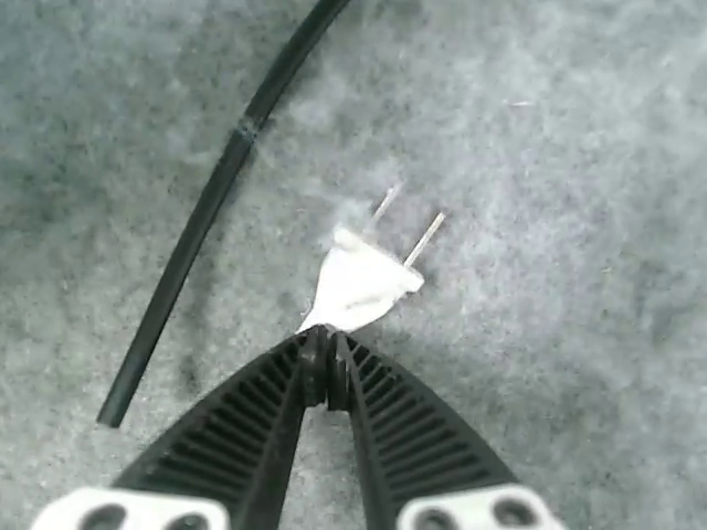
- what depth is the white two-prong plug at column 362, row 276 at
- About 13 centimeters.
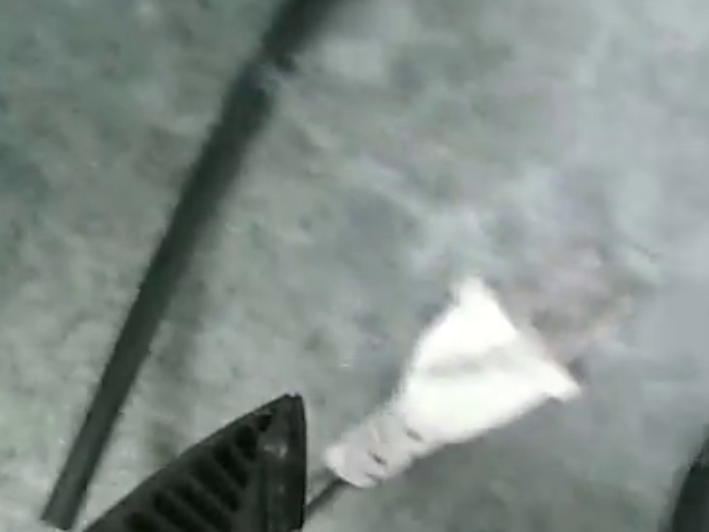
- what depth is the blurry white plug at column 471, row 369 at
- About 14 centimeters.
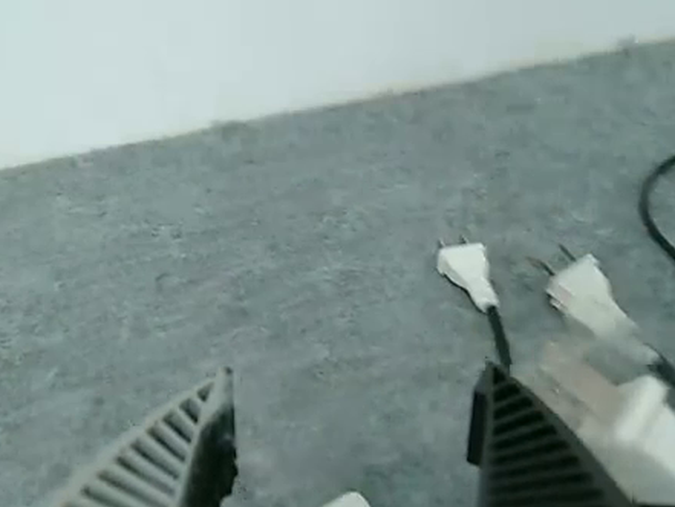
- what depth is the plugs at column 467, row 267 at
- About 33 centimeters.
